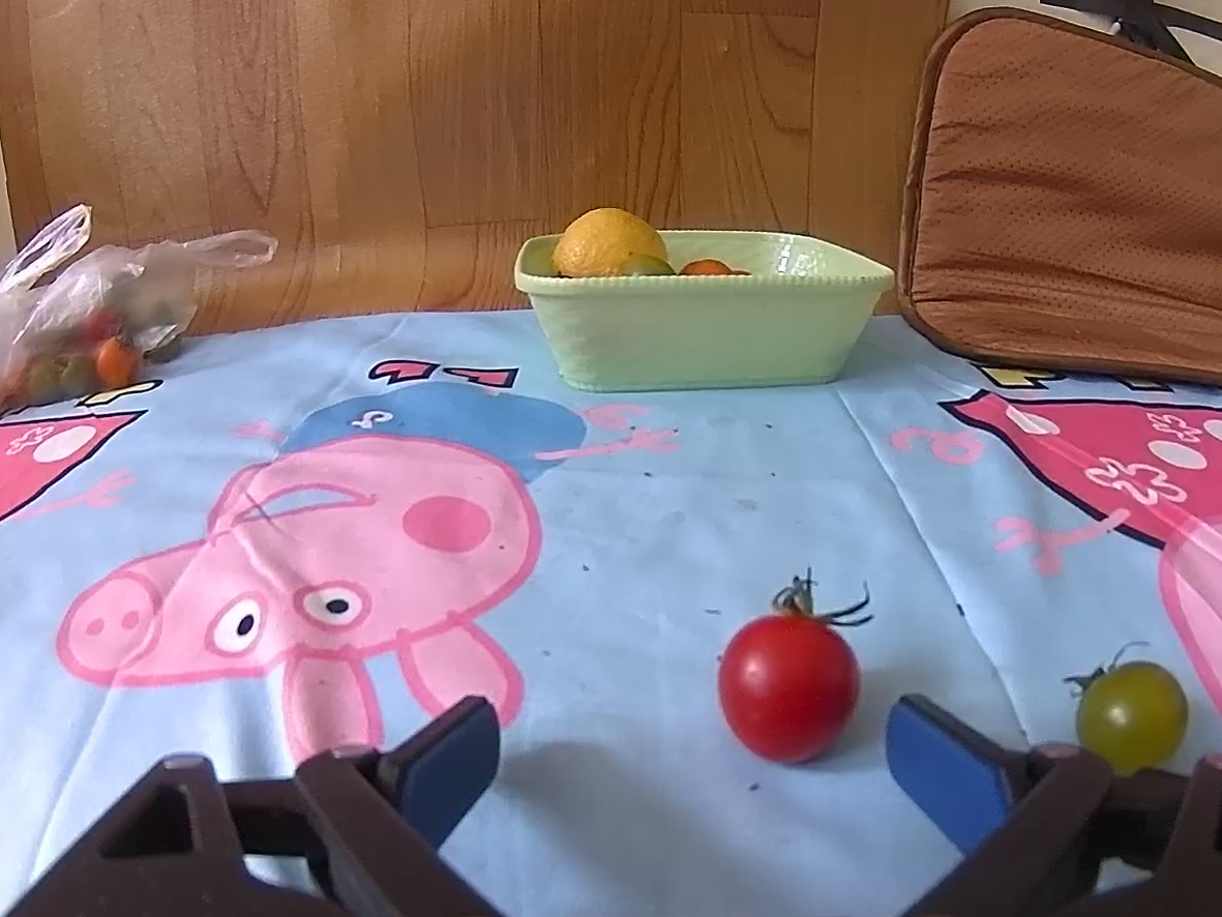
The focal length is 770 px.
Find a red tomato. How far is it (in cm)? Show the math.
Location: (788, 688)
Edge pixels: (761, 756), (814, 608)
Apparent span = sqrt((814 - 761)**2 + (756 - 608)**2) = 157 px
Actual span ~ 3.2 cm
Distance = focal length * actual span / apparent span = 770 * 3.2 / 157 = 15.7 cm
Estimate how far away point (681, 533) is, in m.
0.233
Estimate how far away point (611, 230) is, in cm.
37.3
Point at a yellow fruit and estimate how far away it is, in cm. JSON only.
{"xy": [607, 243], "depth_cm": 37.1}
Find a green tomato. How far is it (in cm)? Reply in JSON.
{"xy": [1132, 716], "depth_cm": 14.4}
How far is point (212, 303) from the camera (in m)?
0.436
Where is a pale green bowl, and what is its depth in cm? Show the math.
Location: (706, 326)
Edge pixels: (537, 315), (875, 302)
Apparent span = sqrt((875 - 537)**2 + (315 - 302)**2) = 338 px
Actual span ~ 14.7 cm
Distance = focal length * actual span / apparent span = 770 * 14.7 / 338 = 33.5 cm
